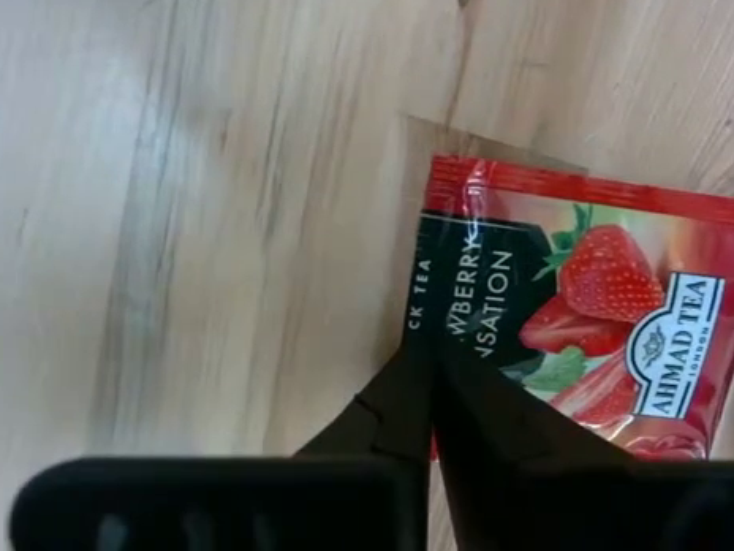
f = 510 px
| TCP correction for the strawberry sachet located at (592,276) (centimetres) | right: 3.0, then up: 2.0 |
